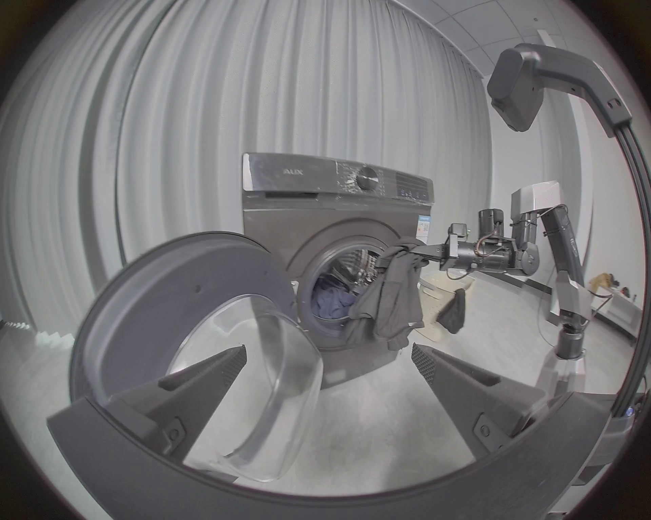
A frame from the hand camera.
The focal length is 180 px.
Estimate the camera's range to point <372, 307>. I need it in centimeters. Tell me briefly. Close to 42.5 centimetres.
Estimate the distance from the camera to point <457, 363>. I need it in centimeters. Answer in a sentence. Point <457, 363> sits about 6.2 centimetres away.
In the actual world, point <182, 330> is how far from point <457, 363>, in centimeters? Tell me briefly. ~20.8 centimetres
Compute the depth difference, point <291, 287> minus point <192, 327>. I need it in centimeters. Answer in a sentence. Point <291, 287> is 23.6 centimetres farther back.
Which is at a greater distance from the camera, point <330, 367> or point <182, 330>? Tell me briefly. Farther: point <330, 367>
Depth reading at point <404, 408>, in centimeters? Answer in a sentence. Its depth is about 53.2 centimetres.
